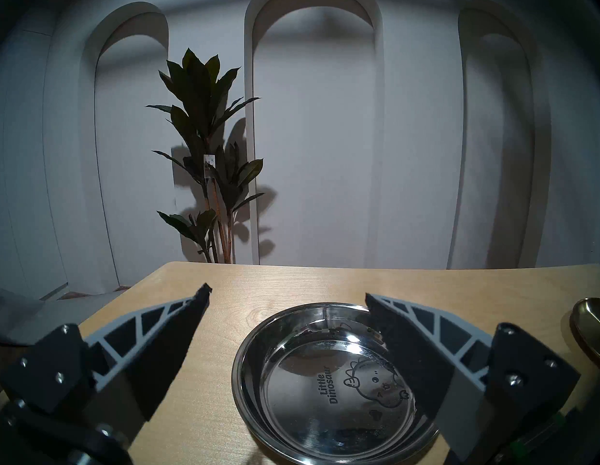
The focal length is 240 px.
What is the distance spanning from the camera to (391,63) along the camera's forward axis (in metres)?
1.21

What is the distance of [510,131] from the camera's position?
1.42 m

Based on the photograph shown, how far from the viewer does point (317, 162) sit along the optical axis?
1.55m

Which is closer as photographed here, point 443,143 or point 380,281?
point 380,281

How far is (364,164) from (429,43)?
82.7 cm

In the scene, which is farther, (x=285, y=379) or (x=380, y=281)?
(x=380, y=281)

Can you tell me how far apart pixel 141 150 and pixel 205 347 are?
5.969ft

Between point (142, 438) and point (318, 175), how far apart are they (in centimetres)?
154.8

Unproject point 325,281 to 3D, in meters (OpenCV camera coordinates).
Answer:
(0.049, 0.092, 0.441)

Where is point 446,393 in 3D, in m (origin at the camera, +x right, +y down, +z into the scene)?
(0.046, 0.050, 0.063)

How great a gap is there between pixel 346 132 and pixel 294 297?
4.495 feet

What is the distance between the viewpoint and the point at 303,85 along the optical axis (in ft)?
4.68

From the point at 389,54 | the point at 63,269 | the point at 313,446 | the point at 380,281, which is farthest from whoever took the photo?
the point at 63,269

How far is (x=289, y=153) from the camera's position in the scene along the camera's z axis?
154.5cm

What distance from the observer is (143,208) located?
5.525ft

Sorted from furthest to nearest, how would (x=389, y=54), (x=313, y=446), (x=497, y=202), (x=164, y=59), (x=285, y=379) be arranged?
(x=497, y=202), (x=164, y=59), (x=389, y=54), (x=285, y=379), (x=313, y=446)

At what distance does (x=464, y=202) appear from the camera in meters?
1.57

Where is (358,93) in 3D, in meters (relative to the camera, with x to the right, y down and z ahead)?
(0.371, -0.883, 1.421)

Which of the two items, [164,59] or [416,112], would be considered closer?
[416,112]

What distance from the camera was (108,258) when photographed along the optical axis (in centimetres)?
177.5

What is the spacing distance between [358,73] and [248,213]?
112.7cm

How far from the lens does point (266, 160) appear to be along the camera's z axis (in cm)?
156.5

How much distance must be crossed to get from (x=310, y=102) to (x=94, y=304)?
223.3 cm
